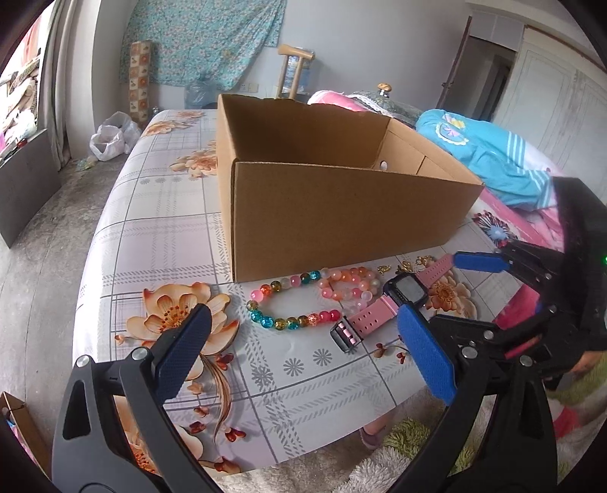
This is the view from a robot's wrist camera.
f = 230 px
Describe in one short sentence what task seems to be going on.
The gripper seems to be about to pick up jewelry or a watch lying beside a cardboard box.
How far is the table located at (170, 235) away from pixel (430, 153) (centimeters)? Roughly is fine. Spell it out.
Thirty-seven centimetres
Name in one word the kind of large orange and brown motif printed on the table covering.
Flowers
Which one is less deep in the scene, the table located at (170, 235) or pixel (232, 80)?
The table located at (170, 235)
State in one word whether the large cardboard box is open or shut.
Open
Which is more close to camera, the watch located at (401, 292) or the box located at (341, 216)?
The box
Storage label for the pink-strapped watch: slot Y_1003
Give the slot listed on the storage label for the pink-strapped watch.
Slot Y_1003
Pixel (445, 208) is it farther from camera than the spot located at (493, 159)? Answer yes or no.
No
